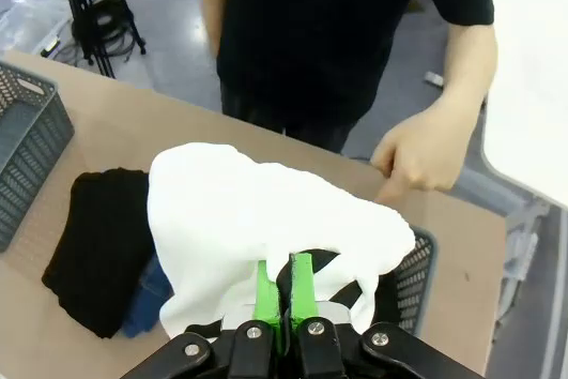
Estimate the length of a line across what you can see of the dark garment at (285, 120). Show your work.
Actual span ≈ 31.4 cm
Edges: (221, 102), (345, 138)
Apparent span = √((345 - 221)² + (138 - 102)²) = 129 px
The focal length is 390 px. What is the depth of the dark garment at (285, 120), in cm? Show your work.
Distance = focal length · actual span / apparent span = 390 · 31.4 / 129 = 94.9 cm
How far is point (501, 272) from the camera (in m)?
0.644
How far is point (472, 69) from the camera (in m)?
0.472
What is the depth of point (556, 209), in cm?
178.7
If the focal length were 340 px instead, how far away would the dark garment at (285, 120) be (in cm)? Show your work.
Distance = focal length · actual span / apparent span = 340 · 31.4 / 129 = 82.8 cm
